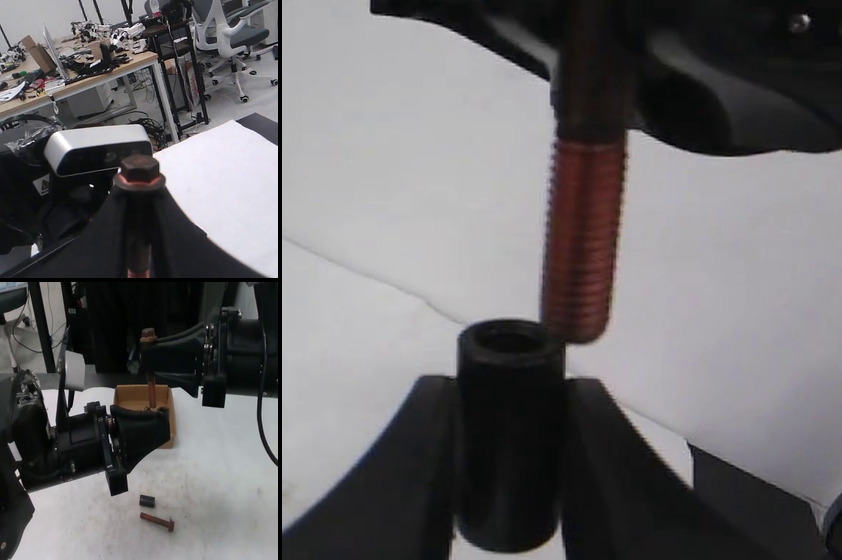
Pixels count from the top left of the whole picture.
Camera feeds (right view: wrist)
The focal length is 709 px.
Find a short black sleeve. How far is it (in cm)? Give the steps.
Pixel: (509, 452)
Opposite edges: (512, 320), (512, 553)
Span in the image = 553 - 320 = 233 px
Physical span ≈ 3.6 cm
Depth = focal length × physical span / span in the image = 709 × 3.6 / 233 = 11.0 cm
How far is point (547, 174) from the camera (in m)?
0.65
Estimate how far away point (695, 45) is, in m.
0.08
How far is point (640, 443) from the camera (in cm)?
9.3
